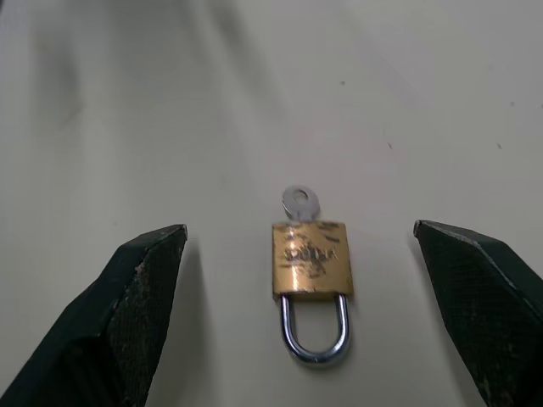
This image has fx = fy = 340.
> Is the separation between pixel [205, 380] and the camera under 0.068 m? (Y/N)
N
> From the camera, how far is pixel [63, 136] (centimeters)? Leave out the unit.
14.0
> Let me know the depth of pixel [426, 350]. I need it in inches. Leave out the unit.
3.7
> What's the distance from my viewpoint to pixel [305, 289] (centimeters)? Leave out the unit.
9.6
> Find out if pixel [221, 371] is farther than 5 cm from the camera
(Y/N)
Y
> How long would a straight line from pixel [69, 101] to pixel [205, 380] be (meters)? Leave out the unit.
0.134
